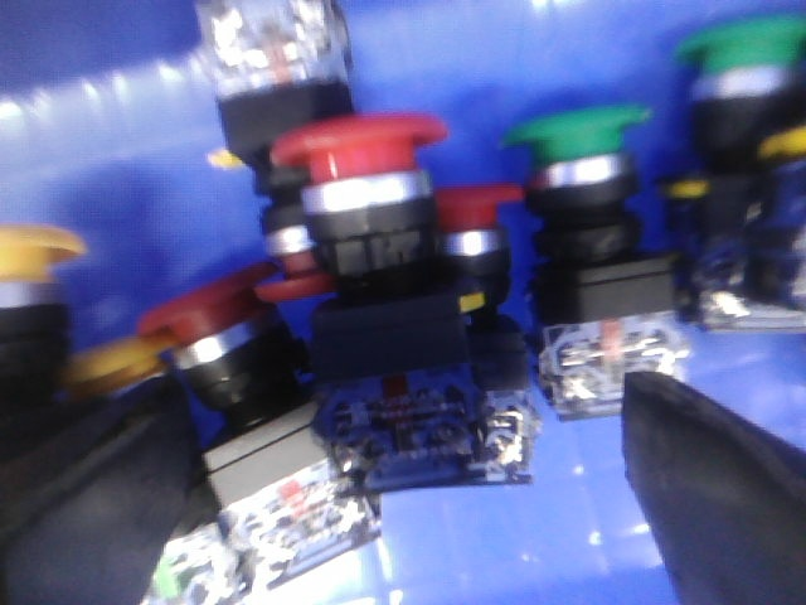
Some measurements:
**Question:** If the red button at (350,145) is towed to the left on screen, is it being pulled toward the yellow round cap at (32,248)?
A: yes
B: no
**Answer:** A

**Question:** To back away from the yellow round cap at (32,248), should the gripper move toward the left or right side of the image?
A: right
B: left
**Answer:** A

